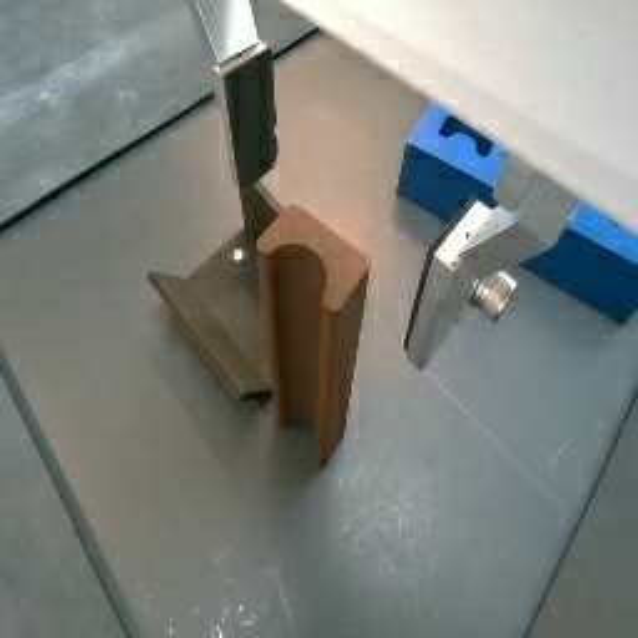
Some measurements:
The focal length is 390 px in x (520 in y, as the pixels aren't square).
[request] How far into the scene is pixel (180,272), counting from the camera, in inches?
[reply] approx. 14.4in
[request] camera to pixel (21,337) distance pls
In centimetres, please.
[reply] approx. 33.3cm
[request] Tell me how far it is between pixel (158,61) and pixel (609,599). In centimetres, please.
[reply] approx. 54.7cm
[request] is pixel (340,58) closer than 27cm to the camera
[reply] no
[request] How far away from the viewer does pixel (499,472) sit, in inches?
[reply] approx. 11.3in
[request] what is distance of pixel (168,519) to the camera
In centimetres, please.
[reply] approx. 27.1cm
